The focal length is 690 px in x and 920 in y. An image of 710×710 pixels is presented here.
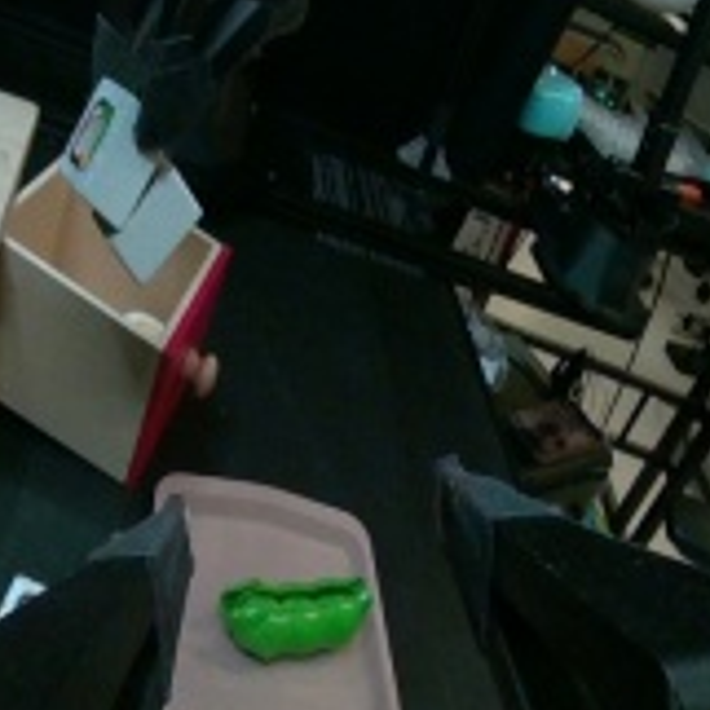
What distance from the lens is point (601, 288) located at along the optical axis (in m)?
0.80

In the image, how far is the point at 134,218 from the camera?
0.30 m

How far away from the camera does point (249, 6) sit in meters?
0.32

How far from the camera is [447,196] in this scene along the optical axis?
0.91 m

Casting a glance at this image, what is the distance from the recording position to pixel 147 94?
0.29m

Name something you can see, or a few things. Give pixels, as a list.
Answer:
- drawer (103, 315)
- green vegetable (306, 619)

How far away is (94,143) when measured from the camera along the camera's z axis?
29.6 centimetres

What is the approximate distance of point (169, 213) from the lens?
30.7 cm
